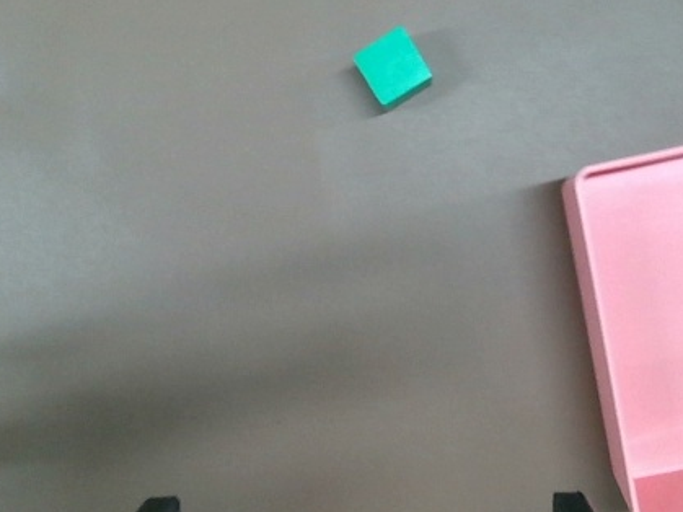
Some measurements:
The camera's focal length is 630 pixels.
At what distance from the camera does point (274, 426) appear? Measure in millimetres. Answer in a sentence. Relative to the camera, point (274, 426) sits at a depth of 628 mm.
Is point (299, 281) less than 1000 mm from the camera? yes
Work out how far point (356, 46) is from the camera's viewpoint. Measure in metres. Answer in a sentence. From the viewpoint of this photo, point (356, 46) is 0.572 m away.
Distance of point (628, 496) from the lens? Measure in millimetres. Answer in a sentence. Along the camera's viewing axis, point (628, 496) is 504 mm out.
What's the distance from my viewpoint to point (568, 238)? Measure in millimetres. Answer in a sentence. The depth of point (568, 238) is 567 mm.
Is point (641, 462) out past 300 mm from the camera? yes
